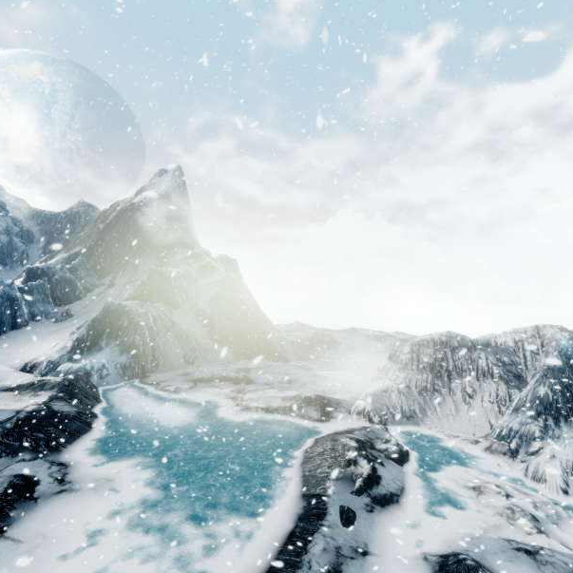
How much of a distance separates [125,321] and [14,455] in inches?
697

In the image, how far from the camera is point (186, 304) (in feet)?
118

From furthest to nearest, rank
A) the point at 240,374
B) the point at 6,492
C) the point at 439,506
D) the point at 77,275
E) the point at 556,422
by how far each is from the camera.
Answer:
the point at 77,275
the point at 240,374
the point at 556,422
the point at 439,506
the point at 6,492

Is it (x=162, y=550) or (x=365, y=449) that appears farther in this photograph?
(x=365, y=449)

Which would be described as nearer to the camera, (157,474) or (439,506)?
(439,506)

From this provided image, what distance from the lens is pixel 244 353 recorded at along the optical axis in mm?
34561

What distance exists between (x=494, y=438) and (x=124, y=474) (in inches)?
627

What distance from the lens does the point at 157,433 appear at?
1450 cm

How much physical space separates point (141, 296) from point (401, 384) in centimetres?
2782

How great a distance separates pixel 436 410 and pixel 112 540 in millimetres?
16341

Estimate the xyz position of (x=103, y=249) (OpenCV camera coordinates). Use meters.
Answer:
(-27.05, -5.44, 45.59)

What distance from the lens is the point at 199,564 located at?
706 cm

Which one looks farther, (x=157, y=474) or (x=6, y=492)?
(x=157, y=474)

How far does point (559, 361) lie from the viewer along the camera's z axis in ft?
52.2

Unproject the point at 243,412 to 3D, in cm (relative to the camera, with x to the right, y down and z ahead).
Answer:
(-239, 715, 1725)

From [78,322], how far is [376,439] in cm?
3002

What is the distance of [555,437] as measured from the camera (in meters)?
13.2

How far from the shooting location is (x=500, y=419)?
15725 mm

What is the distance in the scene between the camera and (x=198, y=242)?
5255 cm

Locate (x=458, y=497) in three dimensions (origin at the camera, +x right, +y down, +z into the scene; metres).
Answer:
(5.81, 7.12, 10.14)

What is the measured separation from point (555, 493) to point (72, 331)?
34278mm

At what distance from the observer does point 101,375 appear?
72.1 ft

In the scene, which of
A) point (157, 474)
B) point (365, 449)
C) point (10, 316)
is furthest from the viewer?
point (10, 316)
